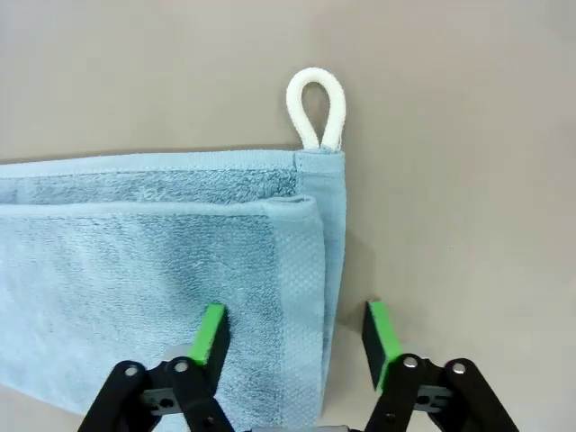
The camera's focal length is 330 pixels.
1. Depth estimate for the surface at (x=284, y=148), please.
123 millimeters or so.
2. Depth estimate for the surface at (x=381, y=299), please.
145 millimeters or so.
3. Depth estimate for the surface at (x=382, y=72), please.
111 millimeters or so.
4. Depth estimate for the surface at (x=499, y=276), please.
140 millimeters or so.
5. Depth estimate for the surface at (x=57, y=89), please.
113 millimeters or so.
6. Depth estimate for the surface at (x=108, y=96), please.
115 millimeters or so.
